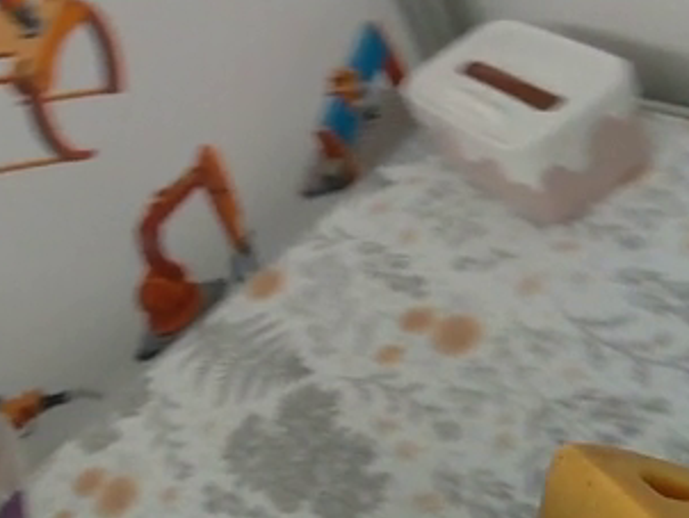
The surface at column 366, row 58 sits 97.0cm from the camera.
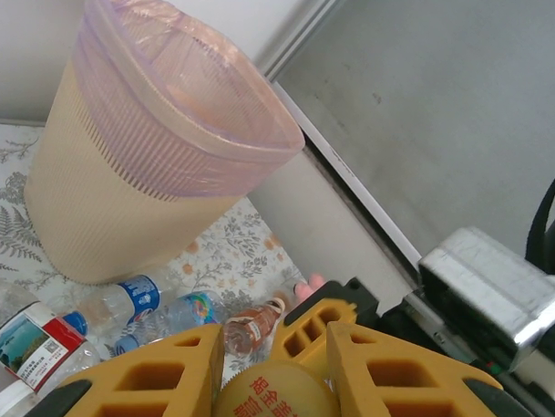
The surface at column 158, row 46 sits 47.4cm from the camera.
